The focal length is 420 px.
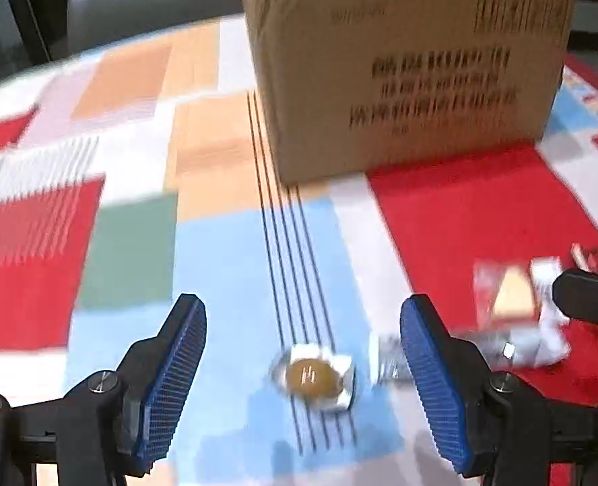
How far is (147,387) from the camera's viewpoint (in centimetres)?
7.7

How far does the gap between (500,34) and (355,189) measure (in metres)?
0.153

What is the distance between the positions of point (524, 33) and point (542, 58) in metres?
0.031

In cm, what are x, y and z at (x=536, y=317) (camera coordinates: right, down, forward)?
(13.5, 4.6, 20.8)

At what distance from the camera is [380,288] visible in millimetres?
243

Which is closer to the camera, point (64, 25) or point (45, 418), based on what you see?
point (45, 418)

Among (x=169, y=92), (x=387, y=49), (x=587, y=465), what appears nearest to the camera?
(x=587, y=465)

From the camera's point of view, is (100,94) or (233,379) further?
(100,94)

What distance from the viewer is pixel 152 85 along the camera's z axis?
1.485 feet

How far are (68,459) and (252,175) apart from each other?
28.1 cm

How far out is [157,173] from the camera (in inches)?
13.20

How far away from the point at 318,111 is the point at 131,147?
0.206 metres

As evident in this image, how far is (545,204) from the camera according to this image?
271mm

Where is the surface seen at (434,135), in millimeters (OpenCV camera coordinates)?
(100, -78, 286)

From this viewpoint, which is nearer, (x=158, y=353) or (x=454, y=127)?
(x=158, y=353)

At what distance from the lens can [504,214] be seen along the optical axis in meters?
0.269

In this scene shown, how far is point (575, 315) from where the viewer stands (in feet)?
0.400

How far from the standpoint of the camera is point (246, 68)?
449mm

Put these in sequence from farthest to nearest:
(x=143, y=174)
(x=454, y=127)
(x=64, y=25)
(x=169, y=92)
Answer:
1. (x=64, y=25)
2. (x=169, y=92)
3. (x=143, y=174)
4. (x=454, y=127)

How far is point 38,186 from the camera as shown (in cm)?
34.4

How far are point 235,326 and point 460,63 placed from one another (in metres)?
0.220

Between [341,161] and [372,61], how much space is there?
0.079 metres

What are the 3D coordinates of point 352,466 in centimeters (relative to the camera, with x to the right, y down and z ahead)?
(2.5, 10.8, 17.8)
